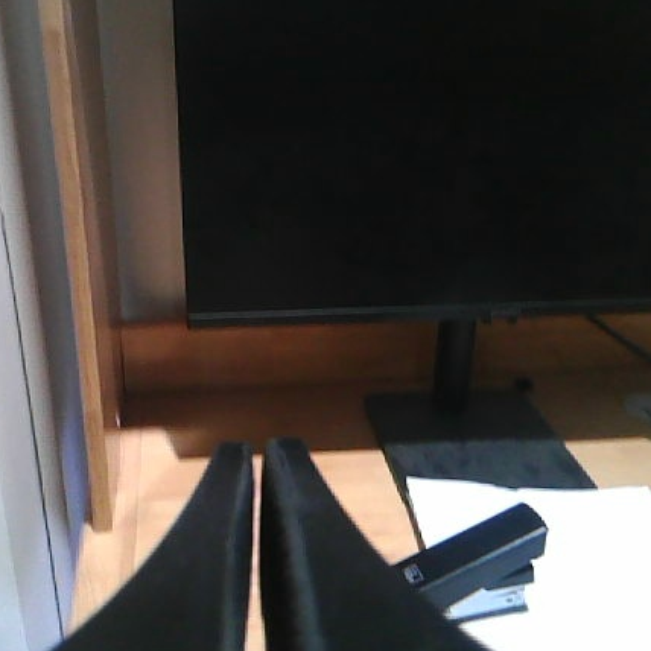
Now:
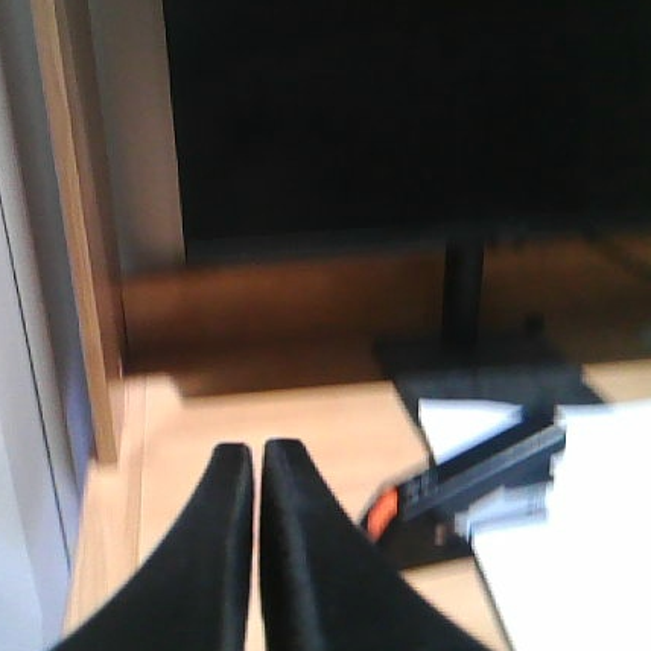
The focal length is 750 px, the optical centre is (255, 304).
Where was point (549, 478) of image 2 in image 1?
[530, 570]
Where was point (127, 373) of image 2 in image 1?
[123, 425]
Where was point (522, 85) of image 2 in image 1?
[523, 181]
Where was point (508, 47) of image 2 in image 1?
[511, 145]
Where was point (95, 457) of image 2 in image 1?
[90, 518]
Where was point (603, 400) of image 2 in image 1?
[586, 484]
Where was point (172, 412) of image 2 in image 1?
[167, 470]
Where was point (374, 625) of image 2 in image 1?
on the gripper
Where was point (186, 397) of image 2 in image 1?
[181, 456]
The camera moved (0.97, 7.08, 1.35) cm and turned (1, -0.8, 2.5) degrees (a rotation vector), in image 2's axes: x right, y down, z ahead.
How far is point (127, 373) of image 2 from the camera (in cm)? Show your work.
In image 1: (123, 425)
Lens distortion: small
Corrected for the turn = (123, 425) rotated by (-1, 0.8, -2.5) degrees = (139, 444)
Shift in y = 444 − 373 = 71 px
Pixels from centre = 444 − 304 = 140 px
Depth = (focal length × move down − pixels from centre × move ahead) ÷ shift = (750 × 7.08 − 140 × 1.35) ÷ 71 = (5310 − 189) ÷ 71 = 5121 ÷ 71 = 72.1 cm
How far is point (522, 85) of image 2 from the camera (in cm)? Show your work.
In image 1: (523, 181)
Lens distortion: small
Corrected for the turn = (523, 181) rotated by (-1, 0.8, -2.5) degrees = (529, 182)
Shift in y = 182 − 85 = 97 px
Pixels from centre = 182 − 304 = -122 px
Depth = (focal length × move down − pixels from centre × move ahead) ÷ shift = (750 × 7.08 − (-122) × 1.35) ÷ 97 = (5310 − (-164.7)) ÷ 97 = 5474.7 ÷ 97 = 56.4 cm
